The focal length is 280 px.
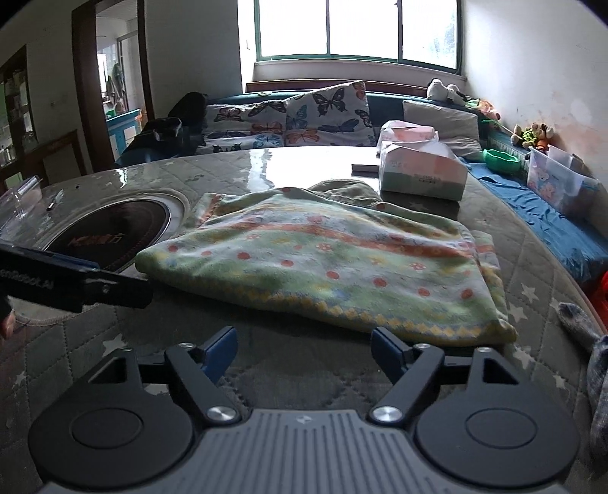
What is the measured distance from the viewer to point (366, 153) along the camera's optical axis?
0.535 metres

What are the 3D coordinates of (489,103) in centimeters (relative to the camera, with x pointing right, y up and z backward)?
(153.6, 133.0, -168.1)

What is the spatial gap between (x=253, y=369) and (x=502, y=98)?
260.2 centimetres

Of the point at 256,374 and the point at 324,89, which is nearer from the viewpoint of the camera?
the point at 256,374

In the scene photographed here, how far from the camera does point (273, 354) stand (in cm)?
17.9

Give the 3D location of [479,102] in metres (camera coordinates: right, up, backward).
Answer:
(1.456, 1.348, -1.725)

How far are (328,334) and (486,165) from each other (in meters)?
1.811

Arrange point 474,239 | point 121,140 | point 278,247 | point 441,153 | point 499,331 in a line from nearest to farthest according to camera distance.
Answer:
point 499,331 < point 278,247 < point 474,239 < point 441,153 < point 121,140

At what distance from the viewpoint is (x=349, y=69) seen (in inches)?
84.71

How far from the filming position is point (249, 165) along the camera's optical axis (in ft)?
1.605

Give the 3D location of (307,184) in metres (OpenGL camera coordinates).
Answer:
(0.006, 0.117, -0.402)

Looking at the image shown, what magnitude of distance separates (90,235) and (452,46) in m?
3.295

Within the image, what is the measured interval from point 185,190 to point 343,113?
5.284 ft

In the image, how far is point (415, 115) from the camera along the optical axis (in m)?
1.677

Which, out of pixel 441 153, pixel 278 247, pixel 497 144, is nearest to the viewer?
pixel 278 247

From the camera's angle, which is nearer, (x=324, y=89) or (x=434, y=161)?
(x=434, y=161)

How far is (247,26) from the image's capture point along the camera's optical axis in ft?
5.778

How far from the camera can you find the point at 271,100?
1.698 meters

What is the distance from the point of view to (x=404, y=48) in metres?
2.053

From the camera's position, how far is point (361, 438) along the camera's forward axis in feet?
0.163

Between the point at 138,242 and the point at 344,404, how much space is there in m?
0.294

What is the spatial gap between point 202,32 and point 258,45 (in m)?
0.816

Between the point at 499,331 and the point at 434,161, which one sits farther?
the point at 434,161
